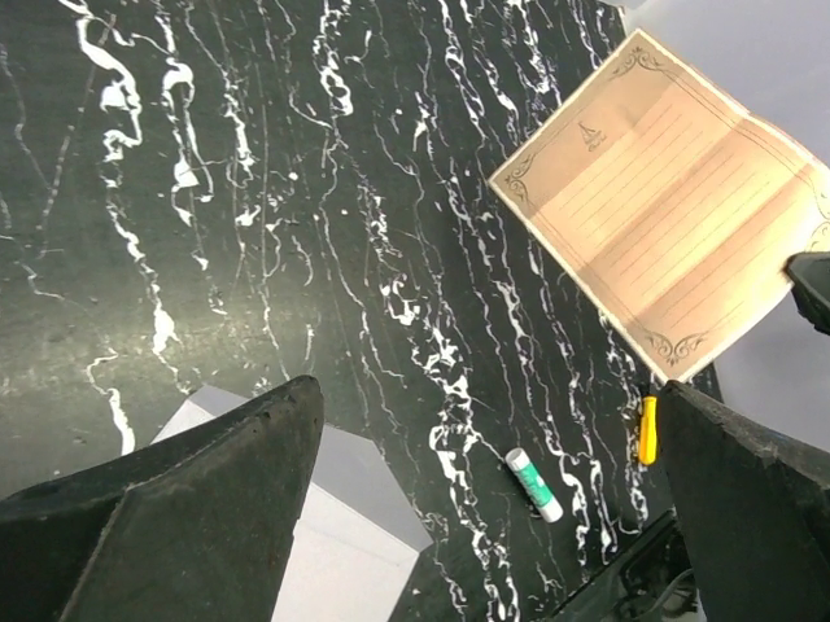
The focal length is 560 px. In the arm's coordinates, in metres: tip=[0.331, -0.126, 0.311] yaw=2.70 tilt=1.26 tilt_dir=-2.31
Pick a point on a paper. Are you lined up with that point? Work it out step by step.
Paper: pixel (664, 191)
Spot straight below the gripper: (179, 433)
Offset right in the image ≈ 0.251 m
Offset up in the image ≈ 0.181 m
Image right, in the arm's axes = (cos(yaw), sin(yaw)) = (cos(2.70), sin(2.70)) = (-0.904, 0.427)
Image up, in the arm's axes = (-sin(yaw), cos(yaw)) = (-0.427, -0.904)
Move = offset right × image right + offset up × image up = 0.251 × (-0.904, 0.427) + 0.181 × (-0.427, -0.904) = (-0.304, -0.056) m
New position = tip + move = (0.331, -0.126) + (-0.304, -0.056) = (0.027, -0.182) m
Length of the move = √((-0.304)² + (-0.056)²) = 0.309 m
Lined up (within 0.02 m)? 0.309 ≥ 0.02, so no
